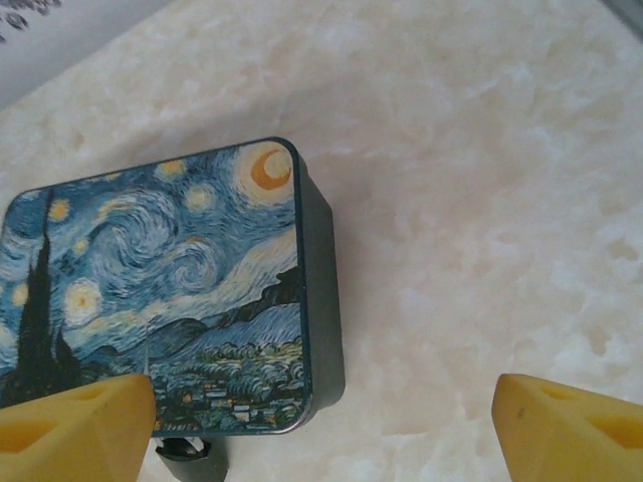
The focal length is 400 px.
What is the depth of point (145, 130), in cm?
31.1
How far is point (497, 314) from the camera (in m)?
0.209
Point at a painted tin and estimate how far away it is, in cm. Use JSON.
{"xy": [184, 271], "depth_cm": 17.9}
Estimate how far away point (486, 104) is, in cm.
24.2
